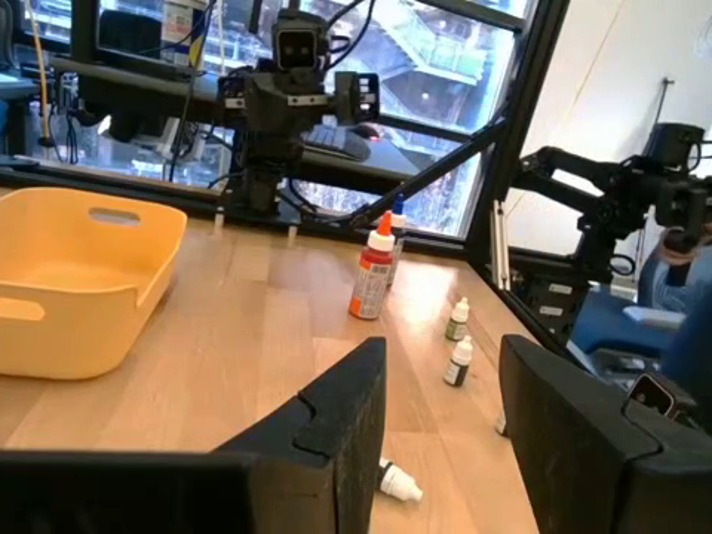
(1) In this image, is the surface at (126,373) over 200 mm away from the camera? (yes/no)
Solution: Yes
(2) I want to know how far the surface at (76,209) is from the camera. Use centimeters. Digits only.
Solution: 47.9
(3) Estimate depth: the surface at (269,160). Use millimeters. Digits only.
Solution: 706
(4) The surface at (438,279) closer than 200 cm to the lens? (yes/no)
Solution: Yes
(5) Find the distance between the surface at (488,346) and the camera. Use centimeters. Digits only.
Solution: 53.3
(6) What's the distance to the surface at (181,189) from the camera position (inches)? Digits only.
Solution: 31.4
